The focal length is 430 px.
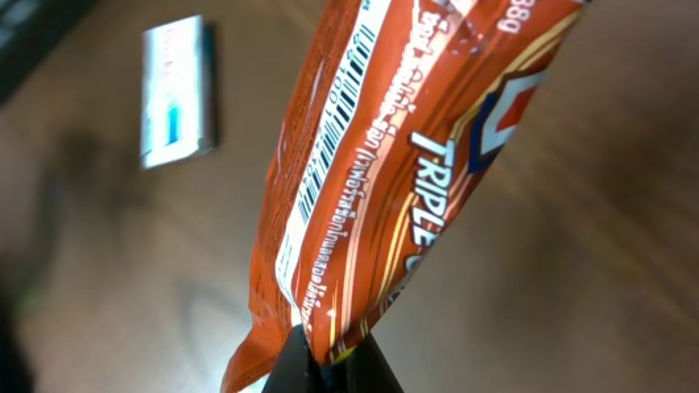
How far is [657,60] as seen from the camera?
291 mm

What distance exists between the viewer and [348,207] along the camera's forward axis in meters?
0.07

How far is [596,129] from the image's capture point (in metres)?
0.29

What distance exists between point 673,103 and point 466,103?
0.29m

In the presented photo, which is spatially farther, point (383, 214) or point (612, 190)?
point (612, 190)

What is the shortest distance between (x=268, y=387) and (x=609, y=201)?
27.7 centimetres

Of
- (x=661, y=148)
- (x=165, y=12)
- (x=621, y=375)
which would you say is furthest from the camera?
(x=165, y=12)

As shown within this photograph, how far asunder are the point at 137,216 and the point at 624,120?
0.38 meters

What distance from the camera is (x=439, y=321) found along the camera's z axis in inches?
11.24

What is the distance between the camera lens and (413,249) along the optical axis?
7.1cm

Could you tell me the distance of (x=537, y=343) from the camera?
0.27 meters

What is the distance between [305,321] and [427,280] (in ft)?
0.74

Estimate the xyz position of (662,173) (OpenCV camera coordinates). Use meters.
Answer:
(0.193, -0.014, 0.275)

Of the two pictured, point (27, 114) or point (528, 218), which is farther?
point (27, 114)

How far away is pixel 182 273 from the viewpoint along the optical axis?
33.9cm

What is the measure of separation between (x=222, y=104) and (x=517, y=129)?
9.29 inches

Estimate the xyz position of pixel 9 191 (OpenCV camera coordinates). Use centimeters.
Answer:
(-34.0, -0.5, 40.4)

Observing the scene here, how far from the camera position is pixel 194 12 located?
39.4 centimetres

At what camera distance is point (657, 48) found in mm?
292

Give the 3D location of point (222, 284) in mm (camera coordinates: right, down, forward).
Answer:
(-100, 69, 328)

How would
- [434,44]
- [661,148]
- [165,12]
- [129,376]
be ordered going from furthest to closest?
[165,12] → [129,376] → [661,148] → [434,44]

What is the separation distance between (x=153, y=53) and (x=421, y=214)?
1.210 ft

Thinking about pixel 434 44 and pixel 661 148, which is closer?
pixel 434 44
